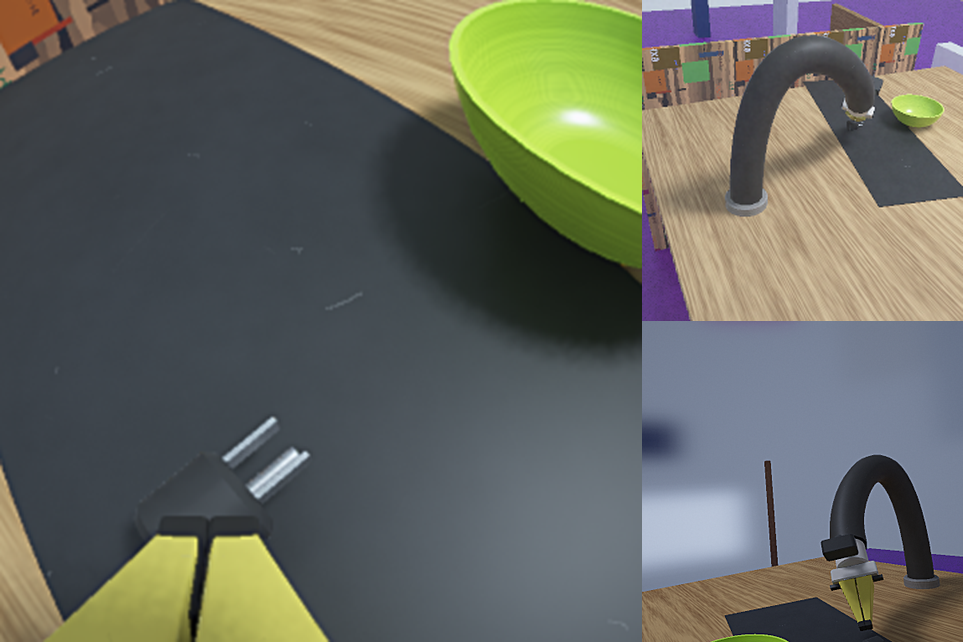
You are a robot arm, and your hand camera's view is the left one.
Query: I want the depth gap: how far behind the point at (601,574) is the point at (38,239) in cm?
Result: 8.8
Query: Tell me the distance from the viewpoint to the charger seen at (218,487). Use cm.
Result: 11.5
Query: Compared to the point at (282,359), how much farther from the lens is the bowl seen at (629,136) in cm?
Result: 4.4
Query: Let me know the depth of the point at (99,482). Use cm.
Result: 14.7
